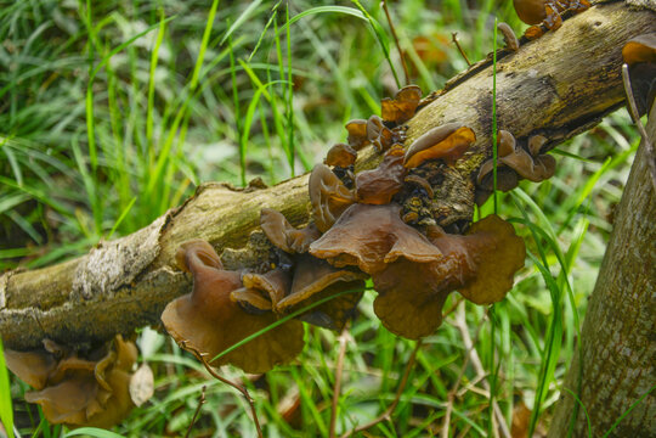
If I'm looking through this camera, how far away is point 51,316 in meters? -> 0.422
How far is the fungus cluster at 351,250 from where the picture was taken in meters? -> 0.317
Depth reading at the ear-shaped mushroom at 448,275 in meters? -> 0.330
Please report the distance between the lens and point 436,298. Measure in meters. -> 0.337
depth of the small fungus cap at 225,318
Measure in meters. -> 0.364
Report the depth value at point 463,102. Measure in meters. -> 0.359
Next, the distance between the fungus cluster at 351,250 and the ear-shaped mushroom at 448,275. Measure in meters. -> 0.046
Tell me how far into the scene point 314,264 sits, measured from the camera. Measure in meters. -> 0.349
